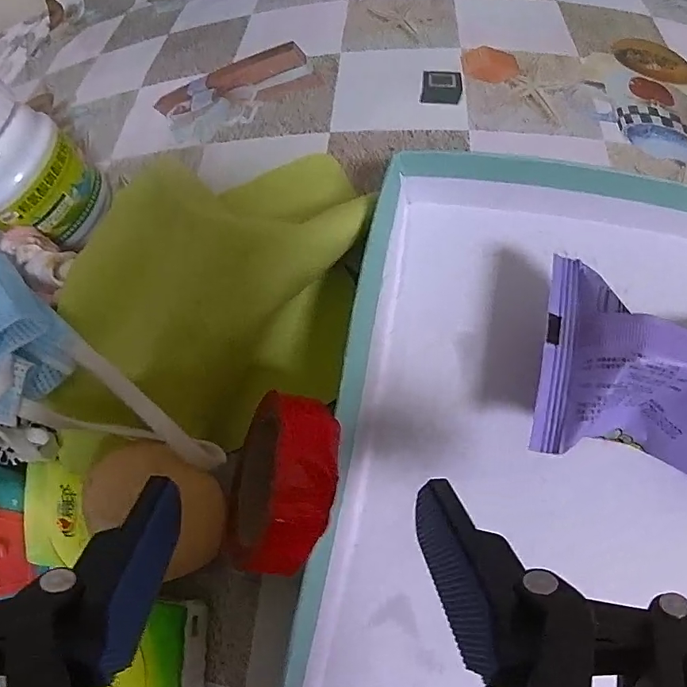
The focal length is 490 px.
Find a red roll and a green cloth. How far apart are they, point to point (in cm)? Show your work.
Red roll: at (293, 473), depth: about 12.8 cm
Green cloth: at (206, 290), depth: about 15.8 cm
Difference in the image plane: about 6.0 cm
Depth difference = 15.8 - 12.8 = 3.0 cm
Straight-line distance = sqrt(difference in the image plane^2 + depth difference^2) = sqrt(6.0^2 + 3.0^2) = 6.7 cm
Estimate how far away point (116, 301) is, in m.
0.168
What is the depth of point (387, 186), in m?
0.160
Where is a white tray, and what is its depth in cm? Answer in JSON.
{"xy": [365, 306], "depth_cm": 15.3}
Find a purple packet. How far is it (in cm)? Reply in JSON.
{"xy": [642, 385], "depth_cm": 11.5}
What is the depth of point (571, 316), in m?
0.130
